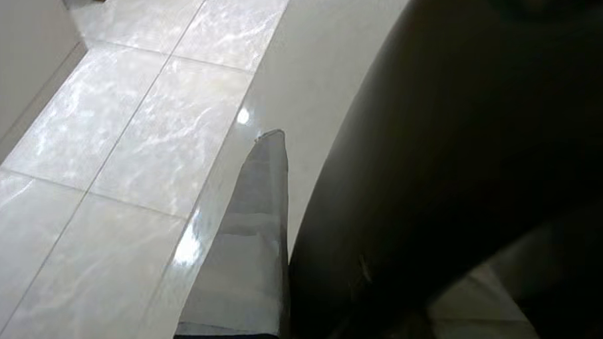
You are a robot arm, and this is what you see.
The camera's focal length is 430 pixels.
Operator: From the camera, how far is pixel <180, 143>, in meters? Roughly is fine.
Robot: ~1.37 meters.
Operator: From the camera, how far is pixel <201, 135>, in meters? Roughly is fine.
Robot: ~1.39 meters.
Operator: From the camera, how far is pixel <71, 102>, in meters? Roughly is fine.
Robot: ~1.46 meters.
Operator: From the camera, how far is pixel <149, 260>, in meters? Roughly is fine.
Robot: ~1.15 meters.
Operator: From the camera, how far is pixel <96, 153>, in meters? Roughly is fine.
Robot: ~1.34 meters.
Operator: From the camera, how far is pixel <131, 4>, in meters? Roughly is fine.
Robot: ~1.76 meters.
